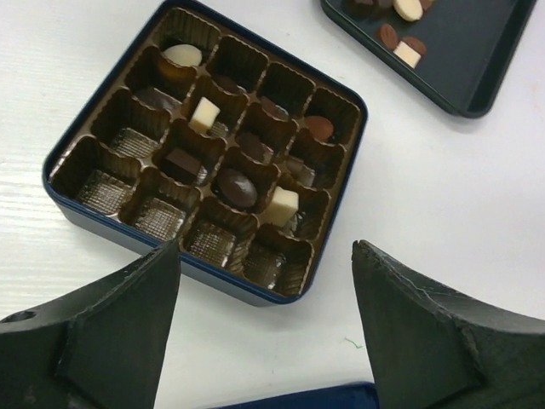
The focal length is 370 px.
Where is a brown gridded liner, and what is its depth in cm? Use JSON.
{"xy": [109, 175], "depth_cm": 27.5}
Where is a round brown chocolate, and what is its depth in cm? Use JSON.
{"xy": [237, 187], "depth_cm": 28.6}
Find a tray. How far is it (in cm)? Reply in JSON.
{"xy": [467, 30], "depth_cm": 46.8}
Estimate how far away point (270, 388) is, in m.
0.27
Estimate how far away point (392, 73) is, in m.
0.41
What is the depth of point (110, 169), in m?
0.27
